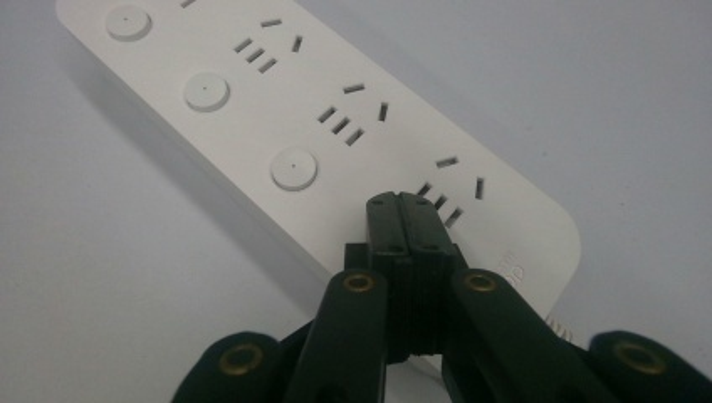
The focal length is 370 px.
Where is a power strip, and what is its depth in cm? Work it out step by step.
Pixel: (308, 130)
Opposite edges: (258, 215), (373, 64)
Size in pixels = √((373 - 258)² + (215 - 64)²) = 190 px
Actual size ≈ 6.6 cm
Depth = focal length · actual size / size in pixels = 370 · 6.6 / 190 = 12.9 cm
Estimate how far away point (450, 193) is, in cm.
11.5
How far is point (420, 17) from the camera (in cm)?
18.1
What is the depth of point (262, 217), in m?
0.120
